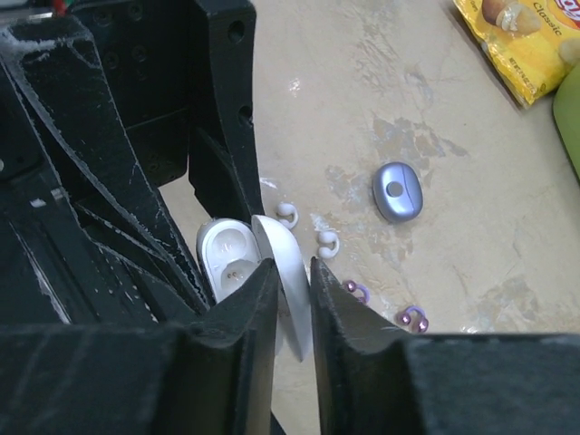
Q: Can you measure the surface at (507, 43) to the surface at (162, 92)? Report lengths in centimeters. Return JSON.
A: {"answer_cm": 45.7}
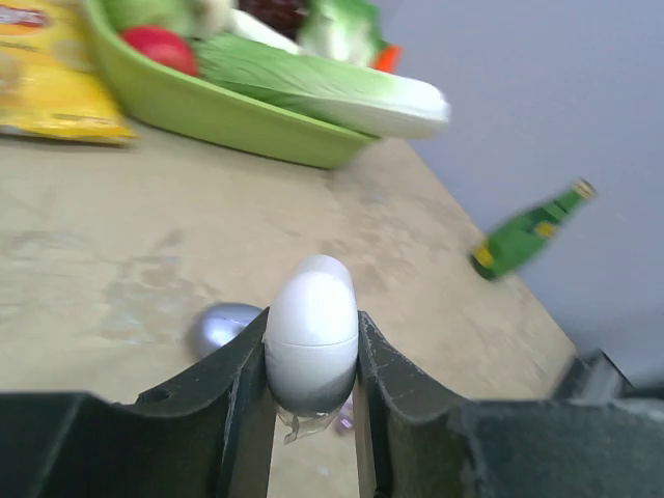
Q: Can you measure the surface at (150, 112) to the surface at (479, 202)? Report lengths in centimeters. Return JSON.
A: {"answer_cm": 57.6}
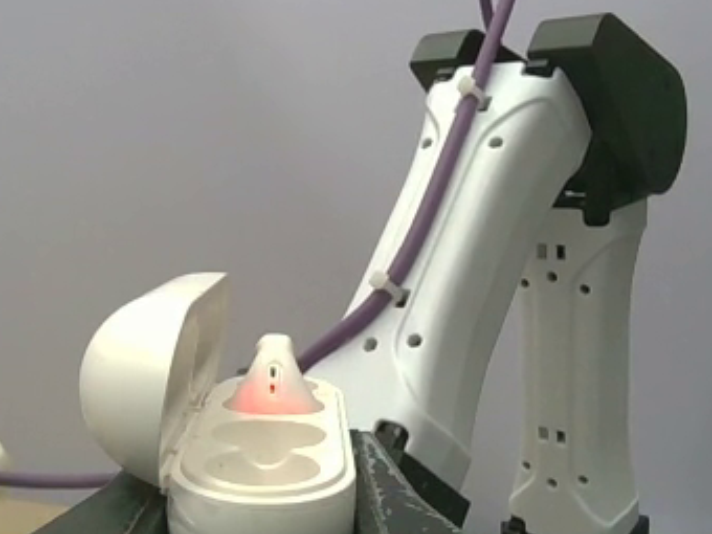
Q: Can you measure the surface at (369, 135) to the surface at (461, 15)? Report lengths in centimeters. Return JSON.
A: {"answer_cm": 13.5}
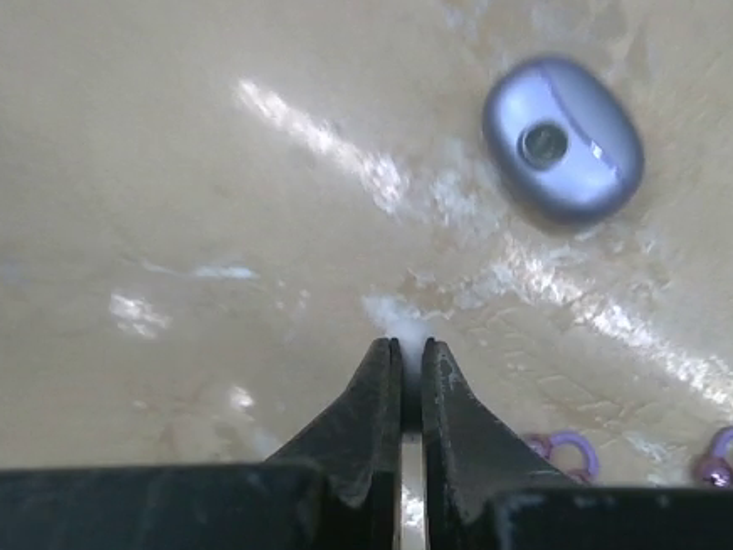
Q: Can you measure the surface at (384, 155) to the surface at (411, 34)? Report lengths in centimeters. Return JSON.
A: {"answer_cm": 5.1}
